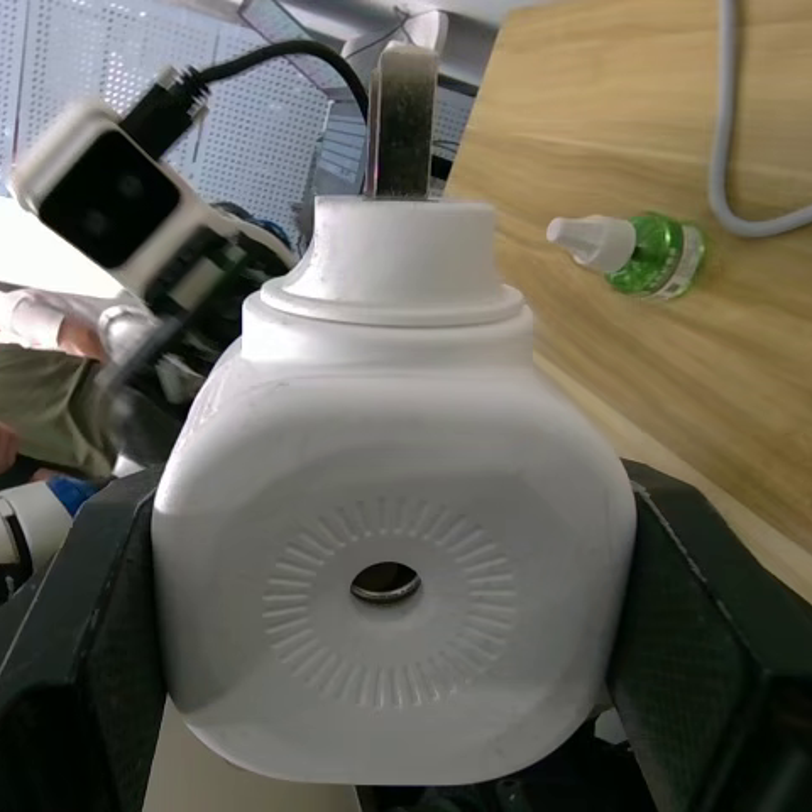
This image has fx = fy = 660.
<question>I need the 3D location of the bottle in the camera's coordinate frame (x right, y down, z forward). What is it in millimeters?</question>
<answer>180, -83, 347</answer>
